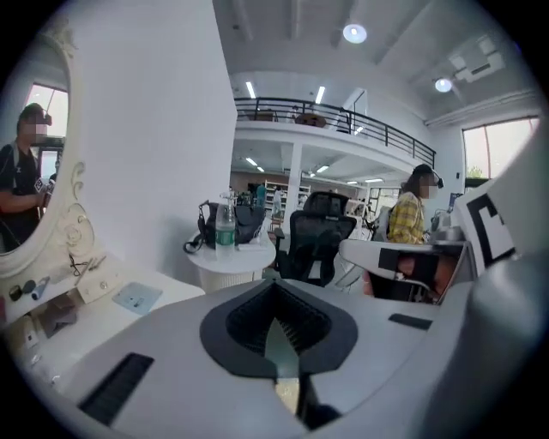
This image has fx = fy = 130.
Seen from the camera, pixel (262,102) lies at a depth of 305.4cm.
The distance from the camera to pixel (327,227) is 94.3cm.
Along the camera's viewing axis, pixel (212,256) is 60.2cm out.
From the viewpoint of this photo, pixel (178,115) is 52.6cm away.
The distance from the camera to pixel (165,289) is 32.8cm.
